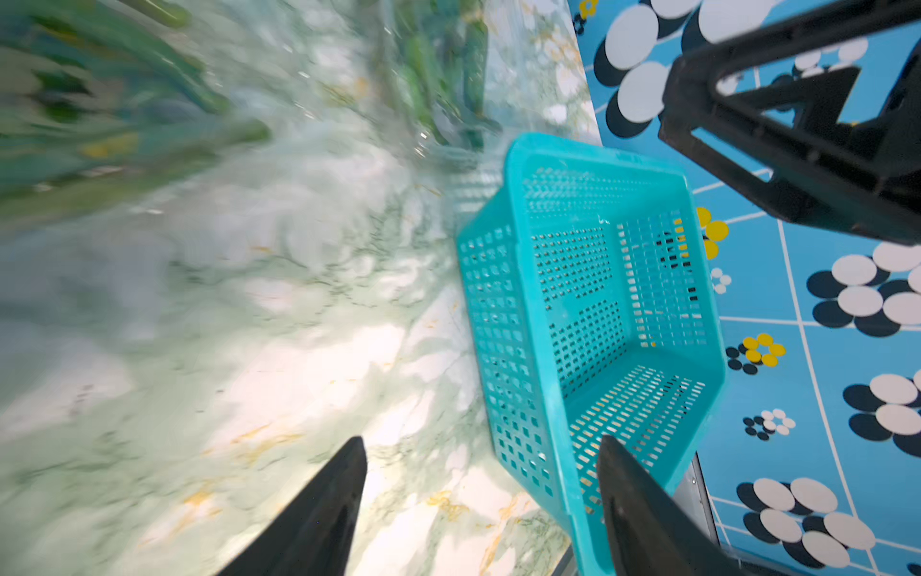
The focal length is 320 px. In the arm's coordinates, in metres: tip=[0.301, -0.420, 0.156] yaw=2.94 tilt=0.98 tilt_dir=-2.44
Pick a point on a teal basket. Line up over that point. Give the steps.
Teal basket: at (586, 272)
Going straight down, the gripper lands at: (320, 402)
Error right in the picture ≈ 0.305 m
Error up in the picture ≈ 0.121 m
Picture right, in the arm's axes = (cos(yaw), sin(yaw)) = (cos(2.94), sin(2.94)) = (-0.980, 0.200)
Picture up, in the arm's axes = (-sin(yaw), cos(yaw)) = (-0.200, -0.980)
Move = error right × picture right + error up × picture up = 0.305 × (-0.980, 0.200) + 0.121 × (-0.200, -0.980) = (-0.323, -0.058) m
New position = tip + move = (0.301, -0.420) + (-0.323, -0.058) = (-0.022, -0.478) m
Distance to move = √((-0.323)² + (-0.058)²) = 0.328 m
Lined up before the move (within 0.02 m)? 0.328 ≥ 0.02, so no
